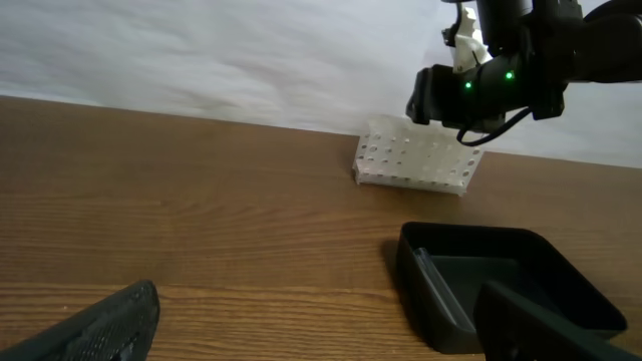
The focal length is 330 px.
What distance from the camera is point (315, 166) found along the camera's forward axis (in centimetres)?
52.1

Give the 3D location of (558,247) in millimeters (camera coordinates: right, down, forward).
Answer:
(339, 92, 448)

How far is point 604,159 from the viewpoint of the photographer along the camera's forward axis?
2.508 feet

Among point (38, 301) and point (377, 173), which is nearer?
point (38, 301)

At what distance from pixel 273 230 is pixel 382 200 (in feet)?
0.58

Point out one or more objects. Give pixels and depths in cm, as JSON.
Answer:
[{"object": "rack", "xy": [416, 159], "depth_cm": 48.3}, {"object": "white wall", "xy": [201, 50], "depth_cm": 54.9}]

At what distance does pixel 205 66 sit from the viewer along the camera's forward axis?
22.14 inches

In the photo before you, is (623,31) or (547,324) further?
(623,31)

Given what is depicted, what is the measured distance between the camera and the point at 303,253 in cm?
35.2

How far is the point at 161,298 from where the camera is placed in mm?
278

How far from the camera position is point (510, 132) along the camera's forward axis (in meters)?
0.70

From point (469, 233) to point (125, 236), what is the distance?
0.37 metres

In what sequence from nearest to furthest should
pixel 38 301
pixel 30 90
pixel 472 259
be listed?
pixel 38 301 → pixel 472 259 → pixel 30 90

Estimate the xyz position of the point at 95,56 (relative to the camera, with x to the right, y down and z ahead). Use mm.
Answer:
(-367, -209, 538)

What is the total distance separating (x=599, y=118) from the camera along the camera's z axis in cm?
69.9

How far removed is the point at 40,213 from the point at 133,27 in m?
0.34

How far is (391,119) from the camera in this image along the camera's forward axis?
488 mm

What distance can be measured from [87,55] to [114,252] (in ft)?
1.32
